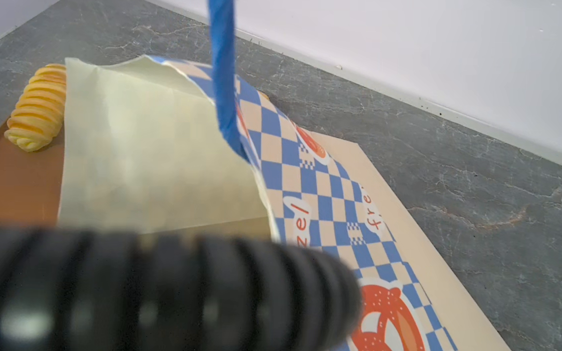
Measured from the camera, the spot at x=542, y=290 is 39cm away.
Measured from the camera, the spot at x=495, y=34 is 45cm away.
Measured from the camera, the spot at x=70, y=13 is 65cm away.
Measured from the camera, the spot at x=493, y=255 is 41cm away.
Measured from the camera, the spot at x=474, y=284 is 39cm away.
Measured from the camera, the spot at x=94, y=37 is 61cm away.
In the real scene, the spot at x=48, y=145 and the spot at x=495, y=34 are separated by 63cm, point to point.
